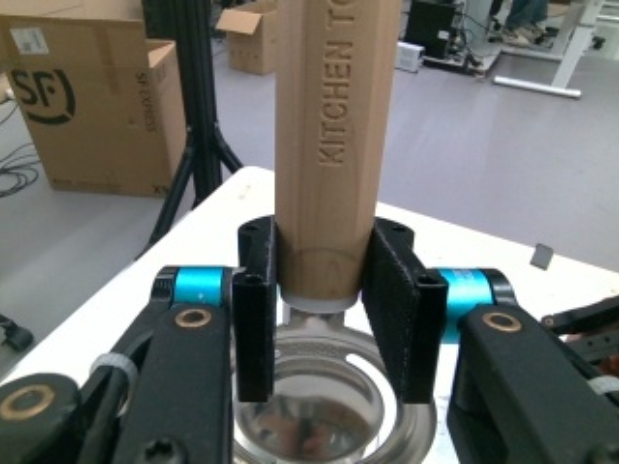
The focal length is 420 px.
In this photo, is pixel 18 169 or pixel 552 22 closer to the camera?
pixel 18 169

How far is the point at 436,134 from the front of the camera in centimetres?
225.0

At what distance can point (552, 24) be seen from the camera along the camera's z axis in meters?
3.748

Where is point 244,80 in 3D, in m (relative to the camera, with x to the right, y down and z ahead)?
(-0.426, -0.990, 2.712)

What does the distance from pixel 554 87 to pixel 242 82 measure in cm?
201.4

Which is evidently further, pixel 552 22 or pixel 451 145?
pixel 552 22

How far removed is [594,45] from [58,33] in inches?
162.71

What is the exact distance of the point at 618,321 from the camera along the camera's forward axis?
0.956 ft

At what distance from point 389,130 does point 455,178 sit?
0.505 metres

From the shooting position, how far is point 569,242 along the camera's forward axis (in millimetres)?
1623

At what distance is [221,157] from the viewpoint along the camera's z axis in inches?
57.00

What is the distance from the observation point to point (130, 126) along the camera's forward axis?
1.446 meters

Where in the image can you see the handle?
(335,145)

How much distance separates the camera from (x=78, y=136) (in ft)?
4.872

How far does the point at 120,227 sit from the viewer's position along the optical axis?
58.89 inches

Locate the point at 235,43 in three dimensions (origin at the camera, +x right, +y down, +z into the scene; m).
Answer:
(-0.496, -1.248, 2.743)

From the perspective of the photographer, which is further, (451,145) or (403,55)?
(403,55)

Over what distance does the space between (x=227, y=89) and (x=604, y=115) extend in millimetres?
2256
